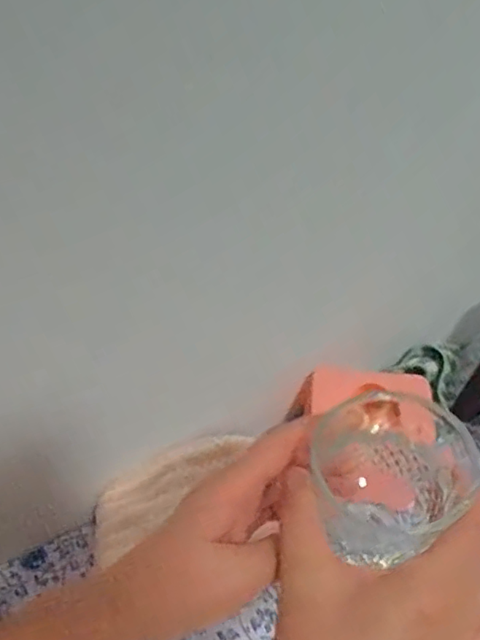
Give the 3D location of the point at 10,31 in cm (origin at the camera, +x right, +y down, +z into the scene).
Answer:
(-5.4, -6.6, 15.8)

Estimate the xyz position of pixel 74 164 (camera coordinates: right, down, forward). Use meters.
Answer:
(-0.073, -0.064, 0.280)

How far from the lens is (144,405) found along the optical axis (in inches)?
21.13

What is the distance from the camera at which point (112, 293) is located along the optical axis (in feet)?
1.362

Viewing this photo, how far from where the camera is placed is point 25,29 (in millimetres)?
161

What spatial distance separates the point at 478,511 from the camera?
0.212m

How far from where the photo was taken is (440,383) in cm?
56.4

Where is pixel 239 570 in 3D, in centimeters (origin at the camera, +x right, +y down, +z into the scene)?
(0.0, 10.3, 21.9)

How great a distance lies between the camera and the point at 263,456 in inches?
9.67

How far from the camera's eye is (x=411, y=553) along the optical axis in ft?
0.672

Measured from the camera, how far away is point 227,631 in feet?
1.357

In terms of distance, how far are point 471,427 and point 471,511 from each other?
0.394m

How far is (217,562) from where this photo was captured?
8.65 inches
